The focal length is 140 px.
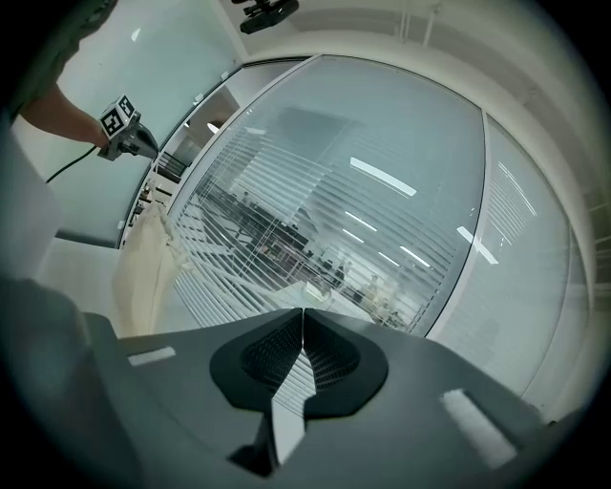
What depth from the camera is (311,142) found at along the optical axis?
0.457 meters

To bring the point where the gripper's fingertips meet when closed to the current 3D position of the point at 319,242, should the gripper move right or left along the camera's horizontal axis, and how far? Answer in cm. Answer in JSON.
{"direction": "right", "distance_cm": 4.1}

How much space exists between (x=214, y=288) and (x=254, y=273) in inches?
6.94

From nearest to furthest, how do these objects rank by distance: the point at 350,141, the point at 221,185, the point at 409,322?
the point at 409,322
the point at 350,141
the point at 221,185

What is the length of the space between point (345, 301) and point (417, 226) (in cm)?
27.7

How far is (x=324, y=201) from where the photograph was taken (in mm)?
410

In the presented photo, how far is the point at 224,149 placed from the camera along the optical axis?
55.1 cm

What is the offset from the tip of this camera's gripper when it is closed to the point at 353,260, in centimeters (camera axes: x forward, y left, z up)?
(25.4, -12.8, 0.0)

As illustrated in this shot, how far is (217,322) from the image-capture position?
40.8 cm

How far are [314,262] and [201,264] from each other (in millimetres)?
425

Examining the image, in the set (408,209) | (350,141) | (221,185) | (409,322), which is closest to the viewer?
(409,322)

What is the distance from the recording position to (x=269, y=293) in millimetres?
397

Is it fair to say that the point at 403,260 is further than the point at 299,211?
No

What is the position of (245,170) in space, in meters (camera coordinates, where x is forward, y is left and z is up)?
(0.503, 0.236, 0.269)

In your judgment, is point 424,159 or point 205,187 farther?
point 205,187

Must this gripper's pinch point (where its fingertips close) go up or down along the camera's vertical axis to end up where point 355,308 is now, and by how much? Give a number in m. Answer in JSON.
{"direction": "down", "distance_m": 0.120}

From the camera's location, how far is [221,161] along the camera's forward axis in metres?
0.543

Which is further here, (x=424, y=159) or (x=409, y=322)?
(x=424, y=159)

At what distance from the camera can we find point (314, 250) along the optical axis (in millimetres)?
391

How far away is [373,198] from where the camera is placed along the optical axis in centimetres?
37.5

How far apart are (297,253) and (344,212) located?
0.174 metres

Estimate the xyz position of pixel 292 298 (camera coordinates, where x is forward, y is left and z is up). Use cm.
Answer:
(38.0, 3.9, -16.2)

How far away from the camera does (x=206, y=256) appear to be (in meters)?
0.472

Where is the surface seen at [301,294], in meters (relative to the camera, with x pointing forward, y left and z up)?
(0.377, 0.015, -0.149)

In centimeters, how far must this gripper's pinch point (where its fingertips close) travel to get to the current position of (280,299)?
31.1

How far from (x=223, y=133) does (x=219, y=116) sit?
89.43 inches

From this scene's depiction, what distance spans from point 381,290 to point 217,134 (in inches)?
35.96
